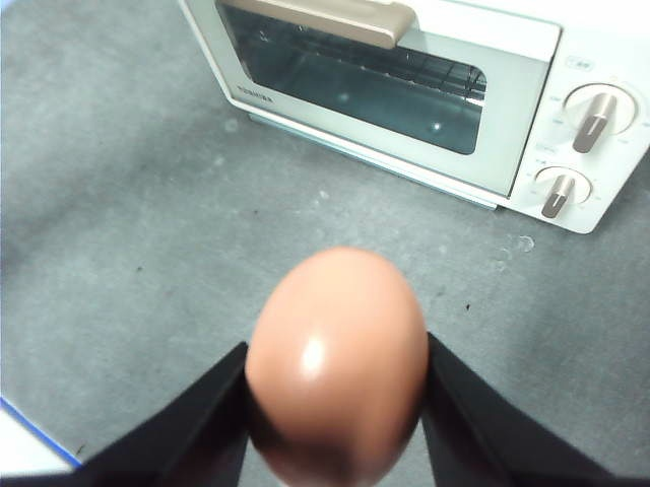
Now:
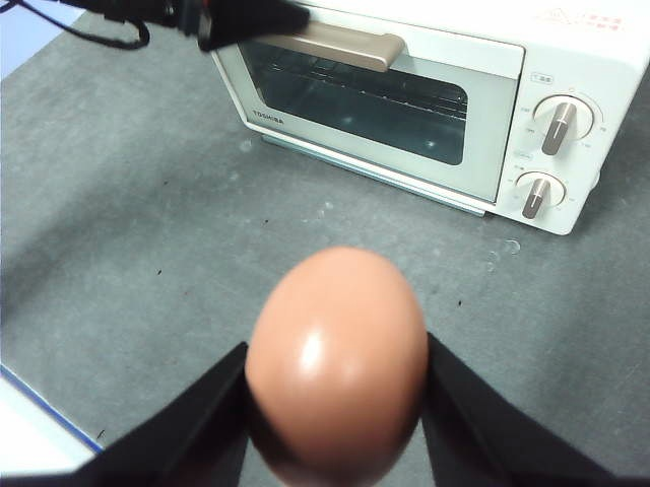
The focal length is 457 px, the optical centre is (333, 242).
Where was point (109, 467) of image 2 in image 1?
on the gripper
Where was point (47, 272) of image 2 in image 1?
[16, 268]
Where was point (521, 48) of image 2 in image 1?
[557, 27]
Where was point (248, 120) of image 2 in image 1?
[232, 96]
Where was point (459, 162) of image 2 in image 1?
[471, 152]
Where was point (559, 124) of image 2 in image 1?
[596, 119]
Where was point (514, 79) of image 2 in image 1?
[545, 62]
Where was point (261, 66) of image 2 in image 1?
[246, 35]
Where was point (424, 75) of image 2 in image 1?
[436, 54]
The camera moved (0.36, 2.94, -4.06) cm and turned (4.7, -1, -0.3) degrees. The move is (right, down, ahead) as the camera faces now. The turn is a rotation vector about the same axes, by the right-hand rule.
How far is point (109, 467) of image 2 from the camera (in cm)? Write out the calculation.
In image 1: it moves with the camera, so can't triangulate
Depth ~ 6.8 cm
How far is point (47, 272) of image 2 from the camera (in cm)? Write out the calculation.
In image 1: (16, 268)
Lens distortion: small
Without the rotation = (16, 268) rotated by (-4.7, 1, 0.3) degrees = (25, 304)
Shift in y = 304 - 272 = 32 px
Pixels from centre = 304 - 242 = 62 px
Depth = (focal length * move down - pixels from centre * move ahead) / shift = (457 * 2.94 - 62 * (-4.06)) / 32 = (1343.58 - (-251.72)) / 32 = 1595.3 / 32 = 49.9 cm
